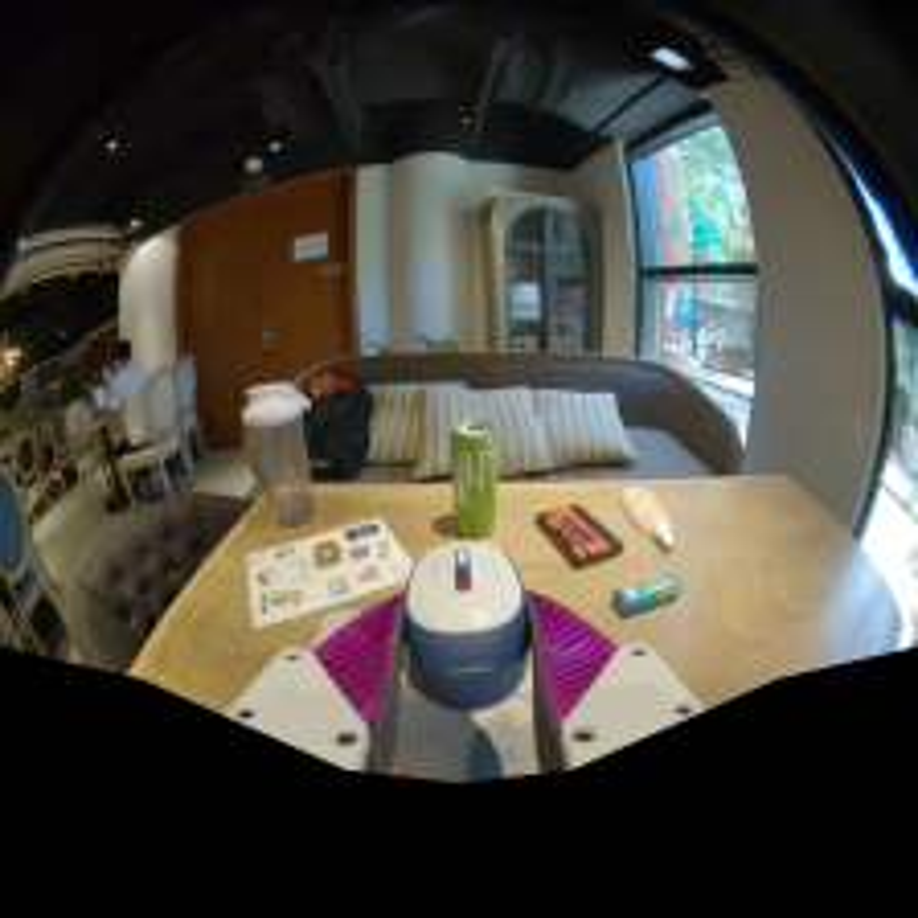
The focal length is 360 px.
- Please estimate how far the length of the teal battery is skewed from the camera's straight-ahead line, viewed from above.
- 82°
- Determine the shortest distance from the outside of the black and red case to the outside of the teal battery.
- 2.9 in
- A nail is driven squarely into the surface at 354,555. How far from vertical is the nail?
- 1°
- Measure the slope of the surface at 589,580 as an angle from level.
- 0°
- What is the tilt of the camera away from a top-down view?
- 66°
